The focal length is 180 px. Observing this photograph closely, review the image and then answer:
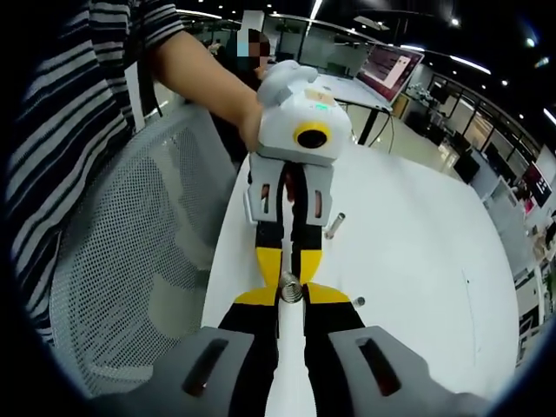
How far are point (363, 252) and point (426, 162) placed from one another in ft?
11.20

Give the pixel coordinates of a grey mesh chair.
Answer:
[130,261]

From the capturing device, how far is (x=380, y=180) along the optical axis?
1.460ft

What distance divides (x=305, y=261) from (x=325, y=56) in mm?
5965

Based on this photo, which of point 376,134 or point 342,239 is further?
point 376,134

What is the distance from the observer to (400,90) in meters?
0.40

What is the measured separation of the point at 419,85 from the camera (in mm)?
3249

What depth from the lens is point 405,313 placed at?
0.723 ft

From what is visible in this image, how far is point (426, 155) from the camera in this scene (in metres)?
2.79

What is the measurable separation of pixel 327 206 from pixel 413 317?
0.27 meters

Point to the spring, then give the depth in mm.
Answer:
(290,290), 119 mm

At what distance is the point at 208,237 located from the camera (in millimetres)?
282

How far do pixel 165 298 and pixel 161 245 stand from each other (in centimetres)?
7.4

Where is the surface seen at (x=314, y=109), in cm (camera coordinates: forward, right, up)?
(11.2, 2.0, 6.5)

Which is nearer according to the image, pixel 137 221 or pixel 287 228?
pixel 137 221

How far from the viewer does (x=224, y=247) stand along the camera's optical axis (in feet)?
0.86

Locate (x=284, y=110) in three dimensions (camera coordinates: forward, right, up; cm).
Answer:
(11.5, -0.1, 6.6)

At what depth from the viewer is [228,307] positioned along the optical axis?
0.20 m

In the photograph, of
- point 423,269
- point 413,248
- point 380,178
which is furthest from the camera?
point 380,178
